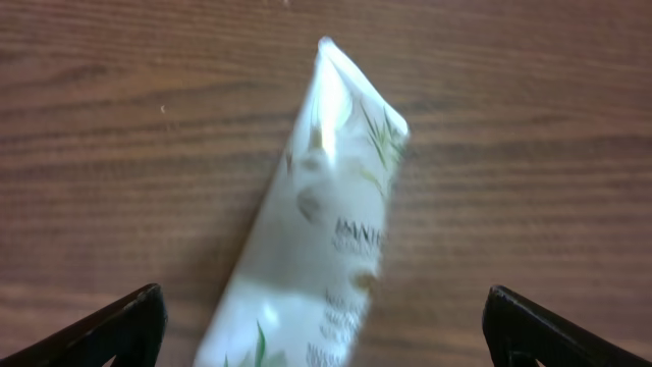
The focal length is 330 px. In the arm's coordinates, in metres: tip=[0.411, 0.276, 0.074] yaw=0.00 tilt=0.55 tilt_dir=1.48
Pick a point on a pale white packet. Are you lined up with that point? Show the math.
Pale white packet: pixel (288, 319)
Going straight down, the gripper lands at: (315, 270)
Gap right in the image ≈ -0.012 m
Gap up in the image ≈ -0.023 m
Image right, in the arm's axes = (cos(yaw), sin(yaw)) = (cos(0.00), sin(0.00)) = (1.000, 0.000)
Image up, in the arm's axes = (-sin(yaw), cos(yaw)) = (0.000, 1.000)
Move = gap right × image right + gap up × image up = -0.012 × (1.000, 0.000) + (-0.023) × (0.000, 1.000) = (-0.012, -0.023) m
New position = tip + move = (0.411, 0.276) + (-0.012, -0.023) = (0.399, 0.253) m
Distance to move = √((-0.012)² + (-0.023)²) = 0.026 m
Lined up (within 0.02 m)? 0.026 ≥ 0.02, so no
